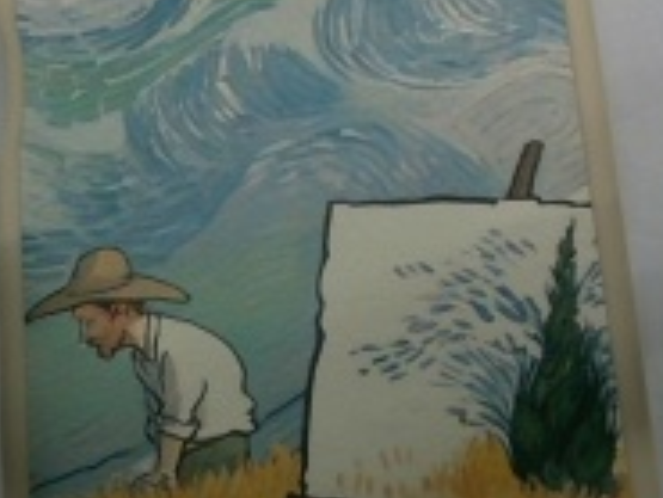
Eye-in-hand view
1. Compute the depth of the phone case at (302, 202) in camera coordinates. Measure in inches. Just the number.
4.1
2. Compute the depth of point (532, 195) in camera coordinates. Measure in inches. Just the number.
4.2
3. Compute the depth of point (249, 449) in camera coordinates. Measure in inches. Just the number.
4.0
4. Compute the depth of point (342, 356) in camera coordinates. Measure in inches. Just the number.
4.0
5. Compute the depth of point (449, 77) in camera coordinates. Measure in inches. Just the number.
4.2
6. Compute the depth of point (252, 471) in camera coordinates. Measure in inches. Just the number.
4.0
